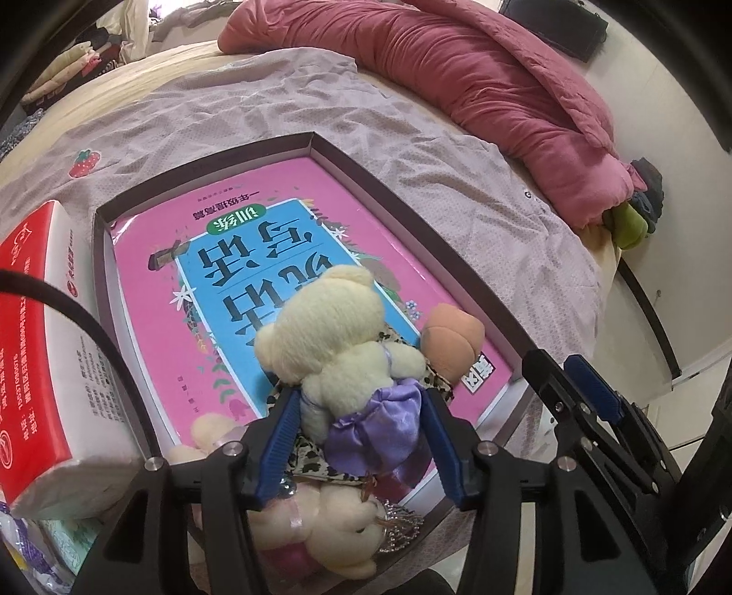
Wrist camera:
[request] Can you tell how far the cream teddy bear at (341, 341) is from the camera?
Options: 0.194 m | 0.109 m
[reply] 0.109 m
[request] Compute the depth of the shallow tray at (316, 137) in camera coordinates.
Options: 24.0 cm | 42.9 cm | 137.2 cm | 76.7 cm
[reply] 24.0 cm
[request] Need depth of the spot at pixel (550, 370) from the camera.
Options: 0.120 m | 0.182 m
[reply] 0.120 m
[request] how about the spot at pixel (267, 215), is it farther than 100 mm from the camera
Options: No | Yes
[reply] Yes
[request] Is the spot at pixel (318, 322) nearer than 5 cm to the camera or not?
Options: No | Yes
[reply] No
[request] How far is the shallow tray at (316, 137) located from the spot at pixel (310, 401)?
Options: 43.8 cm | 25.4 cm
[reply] 25.4 cm
